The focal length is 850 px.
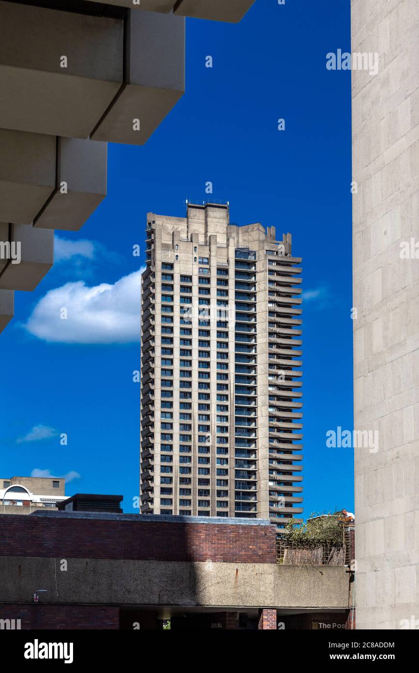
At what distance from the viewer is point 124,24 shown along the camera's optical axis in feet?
18.7

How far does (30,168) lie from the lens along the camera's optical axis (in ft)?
23.0

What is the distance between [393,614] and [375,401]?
4666 mm

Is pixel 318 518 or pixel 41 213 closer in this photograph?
pixel 41 213

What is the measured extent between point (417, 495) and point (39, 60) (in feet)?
46.6

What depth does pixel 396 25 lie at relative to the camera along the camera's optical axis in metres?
19.7

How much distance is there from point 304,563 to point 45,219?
123 ft

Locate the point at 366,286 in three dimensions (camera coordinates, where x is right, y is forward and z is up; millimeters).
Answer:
(3760, 20297, 1188)

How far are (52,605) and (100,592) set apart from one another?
223 centimetres

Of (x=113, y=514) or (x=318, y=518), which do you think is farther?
(x=318, y=518)

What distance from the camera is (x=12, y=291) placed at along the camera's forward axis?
11.1 meters

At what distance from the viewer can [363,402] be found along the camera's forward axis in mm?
20078

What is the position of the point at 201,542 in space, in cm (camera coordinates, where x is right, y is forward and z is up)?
(-38, 4044, -982)

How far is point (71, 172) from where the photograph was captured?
7289mm

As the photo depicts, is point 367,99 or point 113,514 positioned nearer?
point 367,99

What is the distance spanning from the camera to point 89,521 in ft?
128

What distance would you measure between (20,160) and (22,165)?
5 cm

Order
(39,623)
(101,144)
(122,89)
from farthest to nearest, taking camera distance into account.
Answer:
(39,623) → (101,144) → (122,89)

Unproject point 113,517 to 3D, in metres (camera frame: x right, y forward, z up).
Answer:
(-4.44, 39.41, -8.42)

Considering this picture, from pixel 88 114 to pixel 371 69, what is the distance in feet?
54.0

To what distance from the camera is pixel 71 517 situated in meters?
38.8

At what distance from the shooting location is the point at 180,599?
39.3 meters
